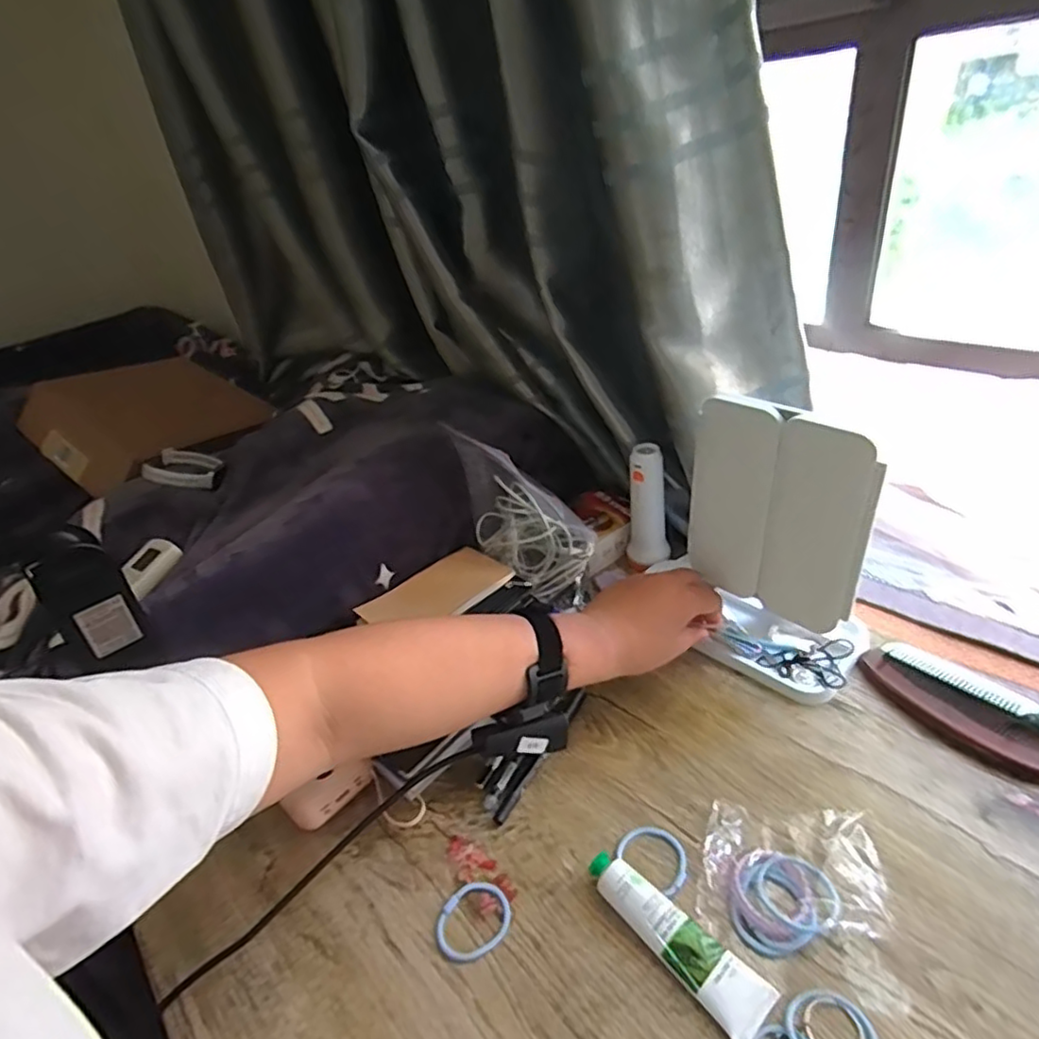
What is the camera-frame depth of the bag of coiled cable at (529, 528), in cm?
63.0
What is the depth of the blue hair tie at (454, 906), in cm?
41.6
